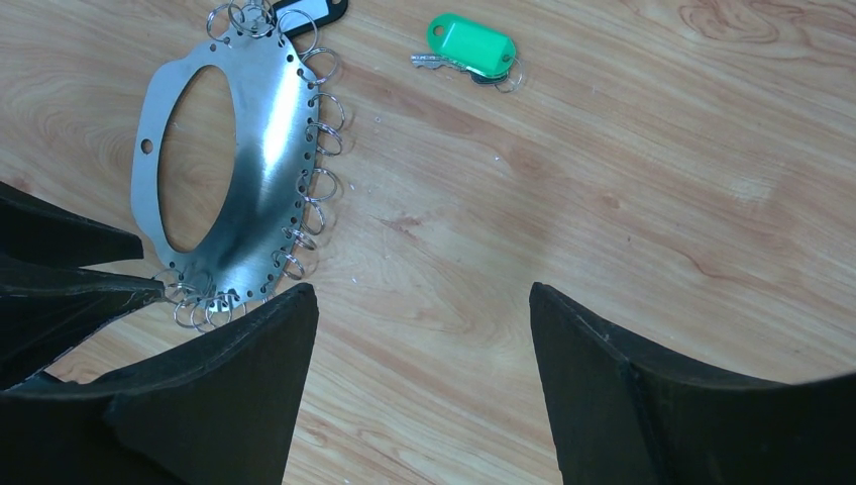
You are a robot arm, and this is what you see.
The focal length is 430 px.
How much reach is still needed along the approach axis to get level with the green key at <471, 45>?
Along where the gripper points, the separation between its tips and the green key at <471, 45> is 13.8 cm.
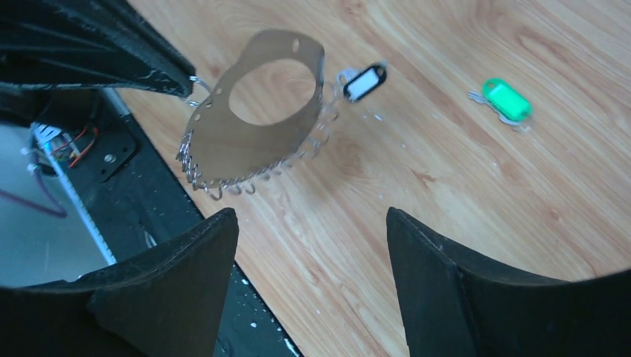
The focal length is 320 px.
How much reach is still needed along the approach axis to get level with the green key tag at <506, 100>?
Along where the gripper points, the separation between its tips and the green key tag at <506, 100> is 15.5 cm.
